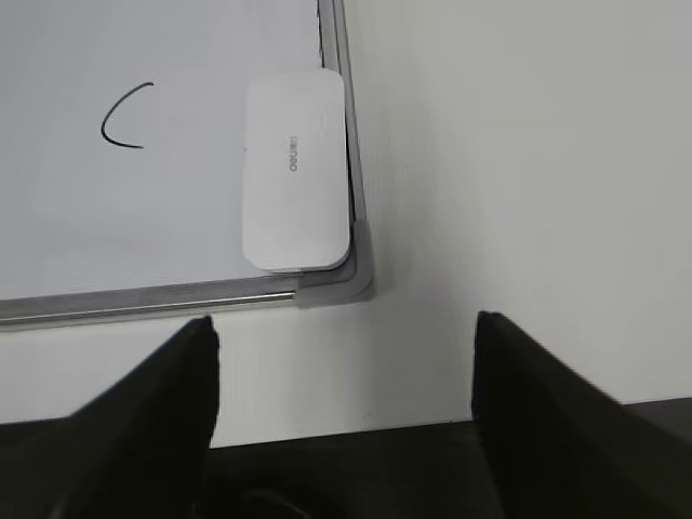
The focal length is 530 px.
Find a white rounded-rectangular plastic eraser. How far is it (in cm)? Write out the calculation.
Location: (296, 218)
Opposite edges: (245, 172), (347, 169)
Span in pixels = sqrt((347 - 245)^2 + (172 - 169)^2) = 102 px
Physical span: about 6.1 cm
Depth = focal length * physical span / span in pixels = 530 * 6.1 / 102 = 31.7 cm
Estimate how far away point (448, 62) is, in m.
0.375
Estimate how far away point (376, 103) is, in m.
0.365
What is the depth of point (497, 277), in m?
0.316
